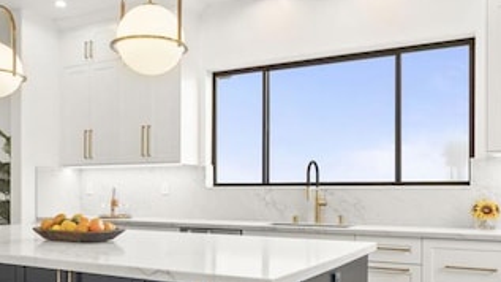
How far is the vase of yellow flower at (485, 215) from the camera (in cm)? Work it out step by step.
Edge pixels: (485, 198), (485, 229)
True size ≈ 20.2 cm
Size in the image = 229 − 198 = 31 px
Focal length ≈ 550 px
Distance = focal length × true size ÷ size in the image = 550 × 20.2 ÷ 31 = 358.4 cm
